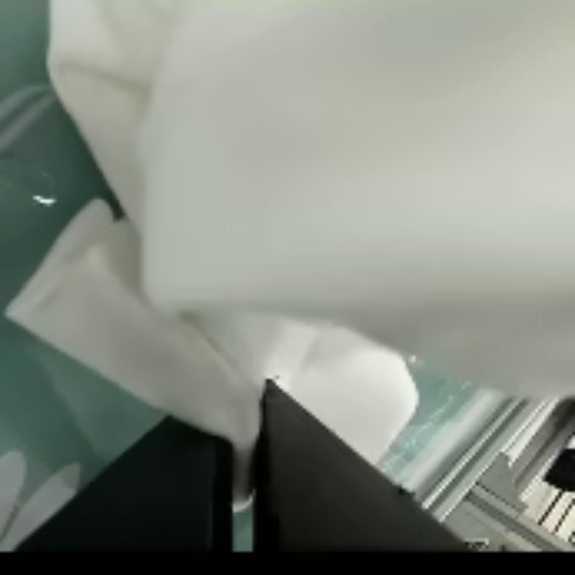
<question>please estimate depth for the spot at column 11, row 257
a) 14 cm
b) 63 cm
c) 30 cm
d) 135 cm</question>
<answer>a</answer>
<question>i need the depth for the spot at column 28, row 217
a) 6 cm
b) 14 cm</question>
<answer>b</answer>
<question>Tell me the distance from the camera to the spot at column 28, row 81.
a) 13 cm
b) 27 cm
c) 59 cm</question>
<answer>a</answer>
